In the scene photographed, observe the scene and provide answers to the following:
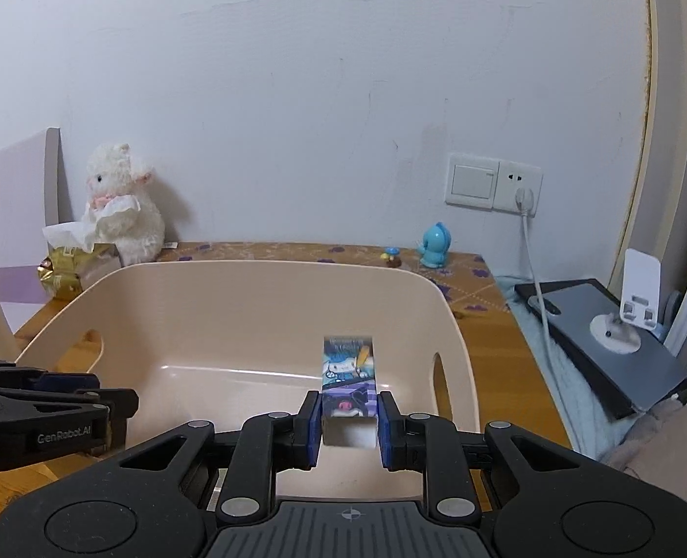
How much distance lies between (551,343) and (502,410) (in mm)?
250

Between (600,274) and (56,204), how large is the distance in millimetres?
1163

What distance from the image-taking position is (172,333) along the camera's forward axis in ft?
1.097

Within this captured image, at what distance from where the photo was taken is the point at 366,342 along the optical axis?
0.154 meters

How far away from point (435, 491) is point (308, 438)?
0.139 feet

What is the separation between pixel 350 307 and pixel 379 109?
0.382 m

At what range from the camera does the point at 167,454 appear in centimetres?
7.4

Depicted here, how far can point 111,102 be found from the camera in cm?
54.2

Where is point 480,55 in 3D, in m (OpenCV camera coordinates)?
(0.216, -0.367, 0.481)

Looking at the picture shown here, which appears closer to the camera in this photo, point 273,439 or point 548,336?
point 273,439

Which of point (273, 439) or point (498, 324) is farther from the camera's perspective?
point (498, 324)

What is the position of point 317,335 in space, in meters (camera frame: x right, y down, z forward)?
(-0.023, 0.050, 0.323)

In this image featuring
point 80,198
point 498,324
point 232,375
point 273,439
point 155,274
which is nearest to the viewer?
point 273,439

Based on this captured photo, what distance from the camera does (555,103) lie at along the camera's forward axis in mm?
498

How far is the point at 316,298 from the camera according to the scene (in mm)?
308

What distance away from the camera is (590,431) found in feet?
1.193

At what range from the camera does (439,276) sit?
54.4 centimetres

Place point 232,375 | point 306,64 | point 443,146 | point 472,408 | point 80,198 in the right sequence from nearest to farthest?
1. point 472,408
2. point 232,375
3. point 306,64
4. point 443,146
5. point 80,198

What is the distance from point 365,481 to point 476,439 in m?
0.190

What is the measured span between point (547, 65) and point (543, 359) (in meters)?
0.482

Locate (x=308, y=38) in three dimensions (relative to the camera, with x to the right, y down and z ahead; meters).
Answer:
(-0.057, -0.388, 0.493)

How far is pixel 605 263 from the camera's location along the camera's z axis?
61.9cm

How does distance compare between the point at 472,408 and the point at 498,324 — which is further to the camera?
the point at 498,324
